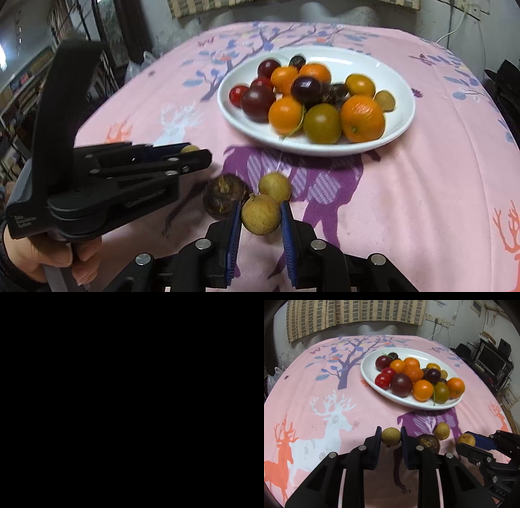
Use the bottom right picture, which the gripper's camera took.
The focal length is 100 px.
Query: Point <313, 403> is how far from the camera?
Result: 15.7 cm
Query: The pink cloth located at <312, 389> is how far from the camera?
Result: 17.8 cm
Query: Point <455, 361> is how far from the camera?
Result: 36.8 cm
